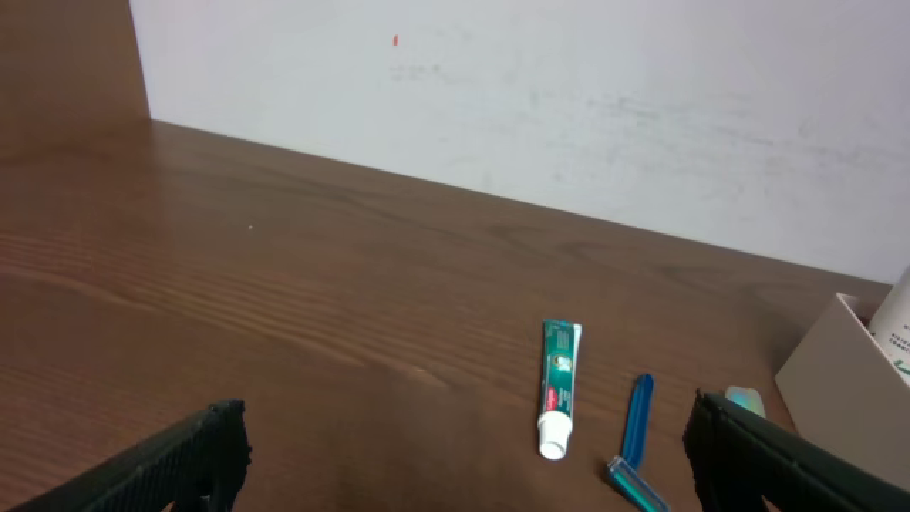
Q1. Figure out whether the toothpaste at (560, 332) lies left or right of the hand.
A1. right

Q2. Forward distance along the gripper's pointing direction, fingertips to the toothpaste at (560, 332) (centimetres)? Just the number.
A2. 23.7

